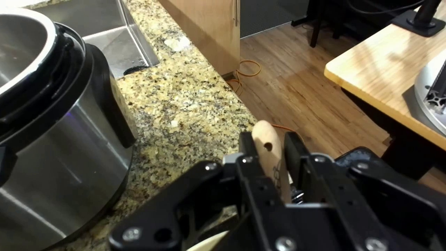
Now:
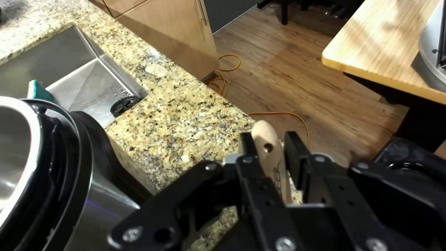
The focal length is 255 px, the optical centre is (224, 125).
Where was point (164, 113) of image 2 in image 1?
[168, 81]
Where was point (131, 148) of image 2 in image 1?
[129, 103]
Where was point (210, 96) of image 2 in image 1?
[214, 78]
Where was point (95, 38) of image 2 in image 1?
[129, 5]
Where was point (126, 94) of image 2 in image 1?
[142, 63]
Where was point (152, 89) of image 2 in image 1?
[164, 59]
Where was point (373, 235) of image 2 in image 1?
on the gripper
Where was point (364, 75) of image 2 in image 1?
[357, 92]
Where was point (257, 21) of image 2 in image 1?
[287, 37]
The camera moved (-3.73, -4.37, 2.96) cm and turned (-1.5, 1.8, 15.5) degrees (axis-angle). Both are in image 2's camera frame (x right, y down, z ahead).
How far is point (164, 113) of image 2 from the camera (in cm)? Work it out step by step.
Match in image 1: (168, 81)
Lens distortion: small
Without the rotation = (168, 81) rotated by (1.5, -1.8, -15.5) degrees = (149, 92)
Shift in y = 92 - 113 = -21 px
Pixels from centre = 92 - 125 = -33 px
Depth = (focal length * move down - pixels from centre * move ahead) / shift = (255 * (-4.37) - (-33) * 2.96) / (-21) = (-1114.35 - (-97.68)) / (-21) = -1016.67 / (-21) = 48.4 cm
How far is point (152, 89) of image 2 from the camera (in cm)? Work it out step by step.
Match in image 1: (164, 59)
Lens distortion: small
Without the rotation = (164, 59) rotated by (1.5, -1.8, -15.5) degrees = (139, 71)
Shift in y = 71 - 89 = -18 px
Pixels from centre = 71 - 125 = -54 px
Depth = (focal length * move down - pixels from centre * move ahead) / shift = (255 * (-4.37) - (-54) * 2.96) / (-18) = (-1114.35 - (-159.84)) / (-18) = -954.51 / (-18) = 53.0 cm
